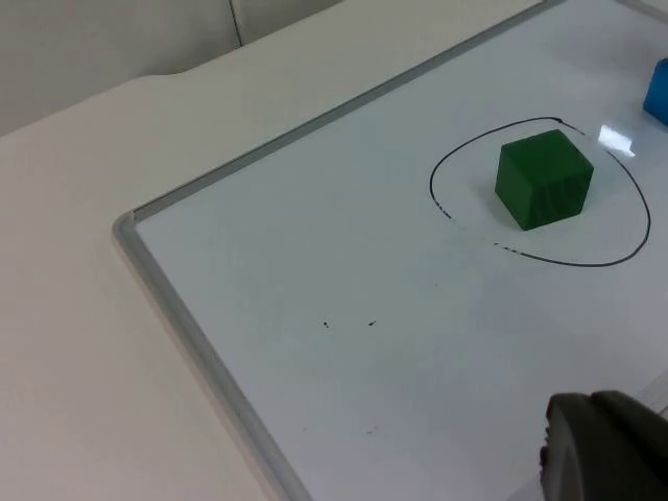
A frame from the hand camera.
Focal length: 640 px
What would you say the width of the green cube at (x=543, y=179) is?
About 2.8 inches, judging by the image.

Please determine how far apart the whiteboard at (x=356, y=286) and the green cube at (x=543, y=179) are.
The distance is about 6.2 inches.

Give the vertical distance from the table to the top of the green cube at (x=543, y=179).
It reaches 2.0 inches.

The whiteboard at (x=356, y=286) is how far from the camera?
Its depth is about 19.0 inches.

